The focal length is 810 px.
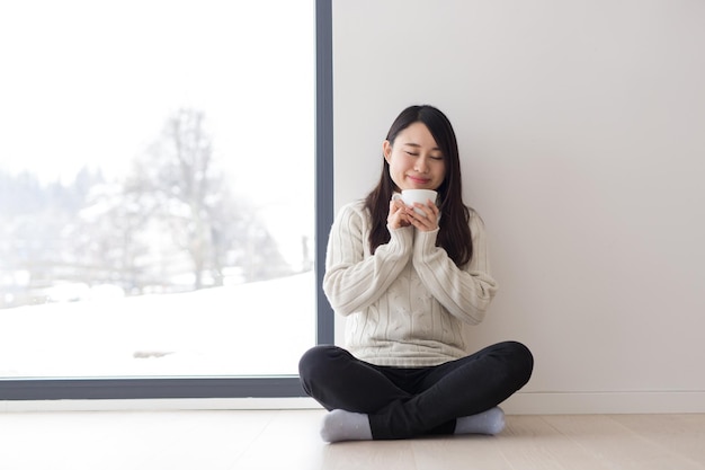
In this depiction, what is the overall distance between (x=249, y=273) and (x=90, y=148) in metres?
0.65

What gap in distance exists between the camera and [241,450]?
1.76 m

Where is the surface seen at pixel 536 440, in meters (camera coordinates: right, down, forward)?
(0.42, 0.47, 1.84)

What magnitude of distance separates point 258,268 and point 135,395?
1.71 feet

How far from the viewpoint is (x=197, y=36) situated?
2.54 meters

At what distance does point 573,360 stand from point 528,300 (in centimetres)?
21

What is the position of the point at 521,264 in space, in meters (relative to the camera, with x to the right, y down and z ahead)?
(0.49, 0.08, 2.32)

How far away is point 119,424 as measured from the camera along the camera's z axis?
7.00ft

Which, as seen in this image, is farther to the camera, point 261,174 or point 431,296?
point 261,174

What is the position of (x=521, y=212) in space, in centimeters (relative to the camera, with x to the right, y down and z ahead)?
(49, -6, 233)

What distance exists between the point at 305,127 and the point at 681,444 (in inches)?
54.5

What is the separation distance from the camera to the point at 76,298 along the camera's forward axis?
2.56 metres

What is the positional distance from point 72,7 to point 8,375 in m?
1.17

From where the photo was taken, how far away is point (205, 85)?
254cm

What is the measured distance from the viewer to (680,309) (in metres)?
2.31

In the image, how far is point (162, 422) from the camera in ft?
7.09

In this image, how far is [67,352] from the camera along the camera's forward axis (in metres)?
2.56

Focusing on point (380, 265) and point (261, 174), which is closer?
point (380, 265)

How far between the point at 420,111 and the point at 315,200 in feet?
1.44

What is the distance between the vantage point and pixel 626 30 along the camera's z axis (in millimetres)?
2340
